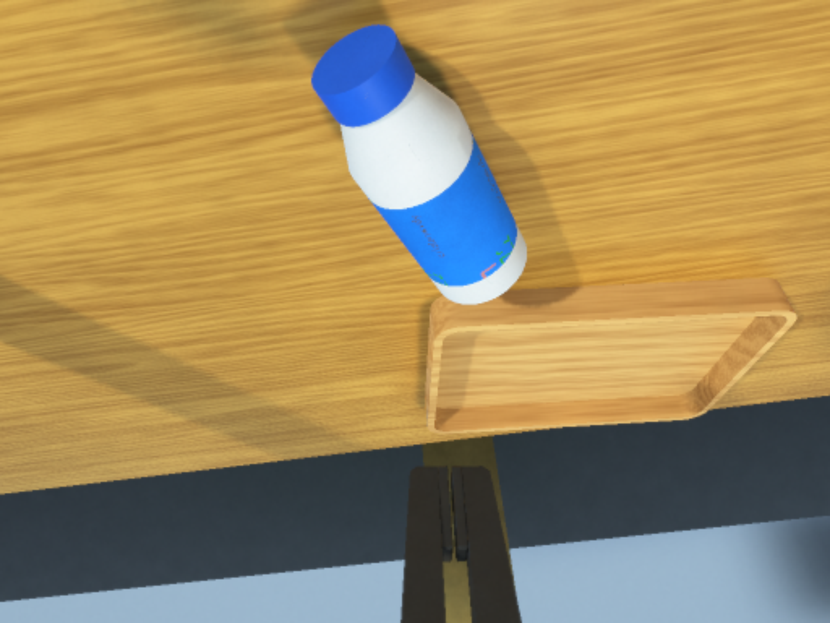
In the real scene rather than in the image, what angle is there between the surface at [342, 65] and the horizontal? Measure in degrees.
90°.
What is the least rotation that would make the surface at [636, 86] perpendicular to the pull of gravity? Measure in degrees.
0°.
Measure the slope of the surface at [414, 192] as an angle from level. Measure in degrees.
1°.
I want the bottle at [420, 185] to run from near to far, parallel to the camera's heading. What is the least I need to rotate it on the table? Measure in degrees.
23°.
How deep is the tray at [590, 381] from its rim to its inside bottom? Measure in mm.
18 mm.
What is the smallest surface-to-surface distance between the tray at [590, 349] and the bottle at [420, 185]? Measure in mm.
45 mm.
